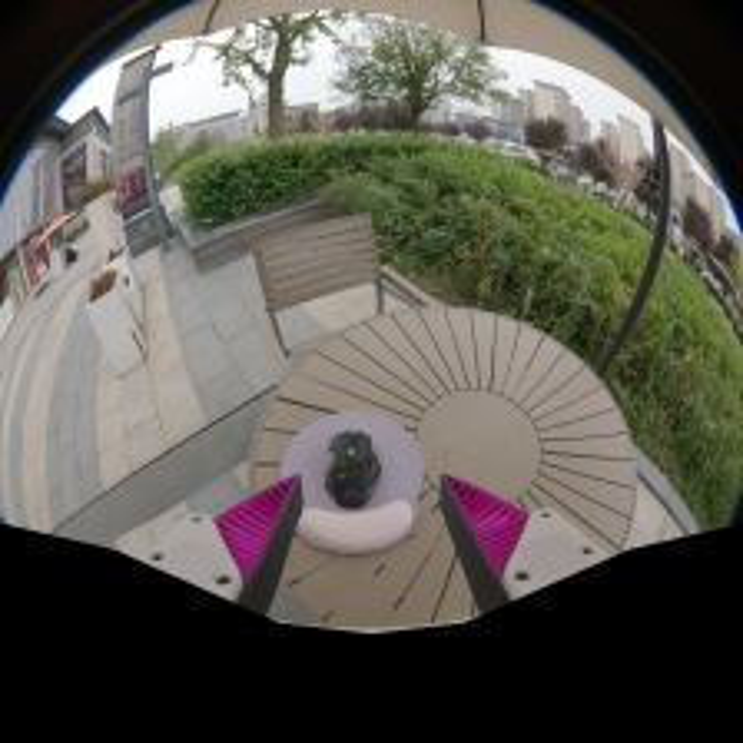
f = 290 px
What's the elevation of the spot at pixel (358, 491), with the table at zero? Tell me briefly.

Its height is 3.8 centimeters.

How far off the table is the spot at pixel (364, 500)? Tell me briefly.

It's 2.5 centimeters up.

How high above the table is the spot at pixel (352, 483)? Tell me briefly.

It's 4.7 centimeters up.

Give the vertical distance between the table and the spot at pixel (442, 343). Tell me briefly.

It's 0.0 centimeters up.

